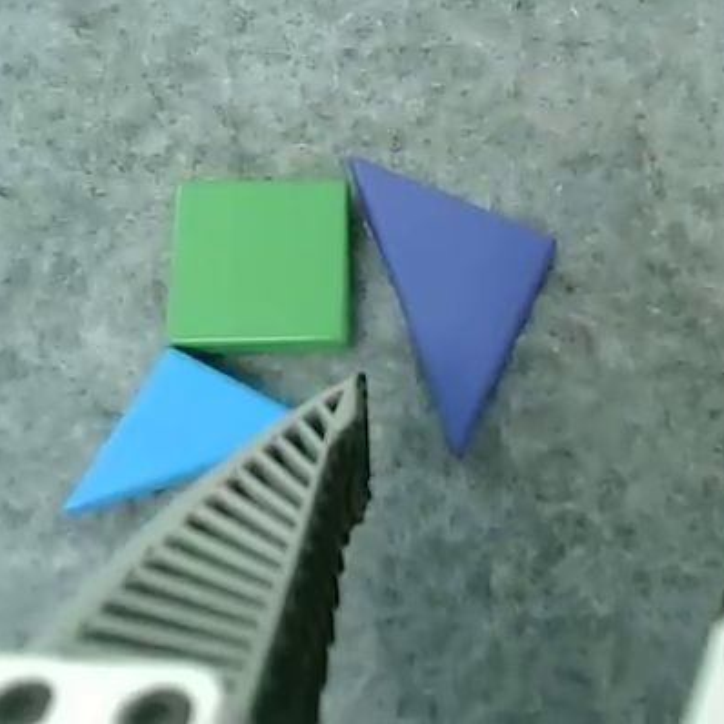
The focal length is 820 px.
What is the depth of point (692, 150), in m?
0.193
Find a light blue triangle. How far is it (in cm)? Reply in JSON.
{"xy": [177, 424], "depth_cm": 14.8}
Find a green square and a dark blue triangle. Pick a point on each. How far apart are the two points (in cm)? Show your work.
Green square: pixel (261, 262), depth ≈ 16.1 cm
Dark blue triangle: pixel (461, 290), depth ≈ 16.4 cm
Offset in the image plane ≈ 4.0 cm
Depth offset = 16.4 - 16.1 = 0.3 cm
Distance = sqrt(offset in the image plane^2 + depth offset^2) = sqrt(4.0^2 + 0.3^2) = 4.0 cm
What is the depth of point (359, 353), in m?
0.166
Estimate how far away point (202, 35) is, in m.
0.197
